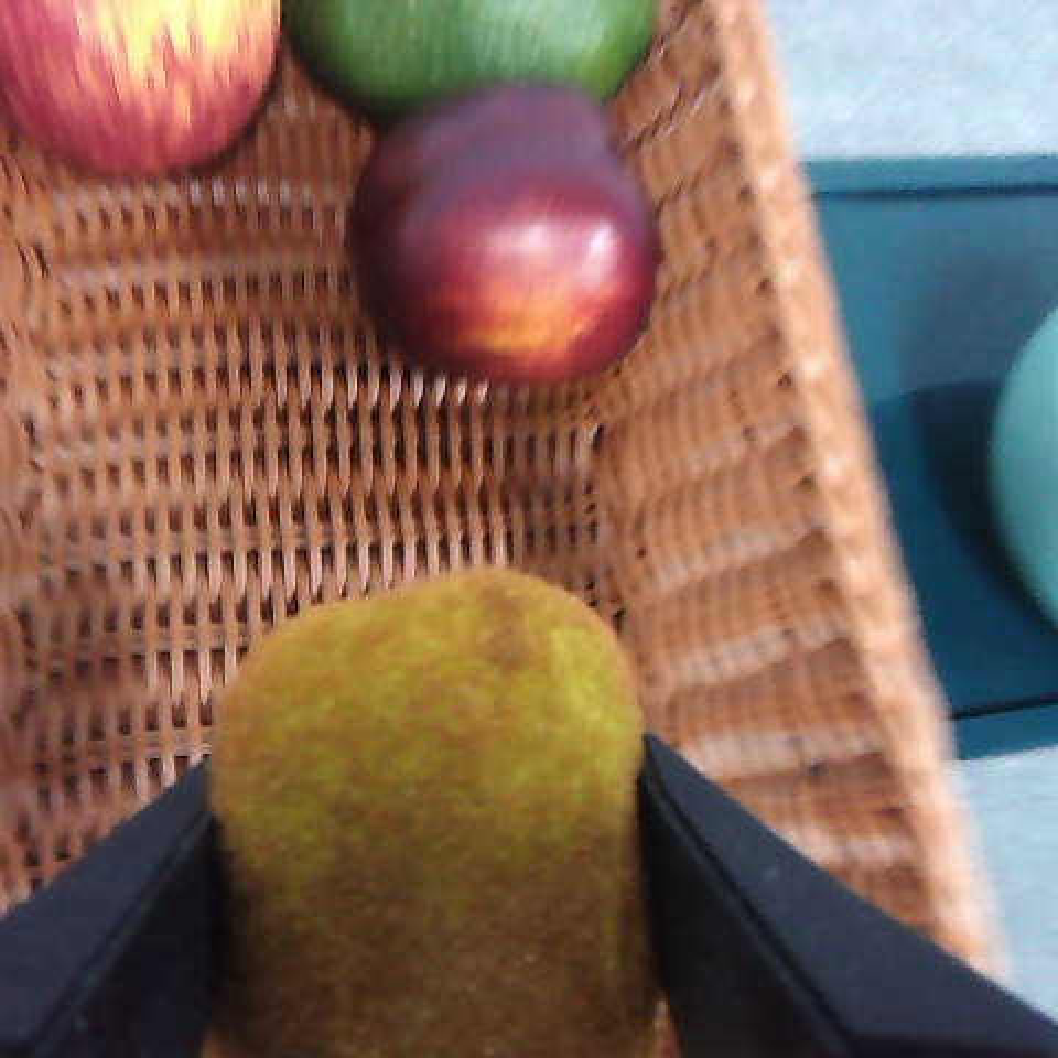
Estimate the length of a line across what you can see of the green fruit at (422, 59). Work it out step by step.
Physical span ≈ 7.8 cm
Endpoints: (303, 59), (642, 59)
Span in pixels = 642 − 303 = 339 px
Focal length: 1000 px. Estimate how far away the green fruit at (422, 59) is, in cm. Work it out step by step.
Depth = focal length × physical span / span in pixels = 1000 × 7.8 / 339 = 23.0 cm
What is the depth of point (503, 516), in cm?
23.2
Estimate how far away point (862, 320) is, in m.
0.270
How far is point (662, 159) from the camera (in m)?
0.228
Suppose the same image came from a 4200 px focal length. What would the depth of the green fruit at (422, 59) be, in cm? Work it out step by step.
Depth = focal length × physical span / span in pixels = 4200 × 7.8 / 339 = 96.6 cm
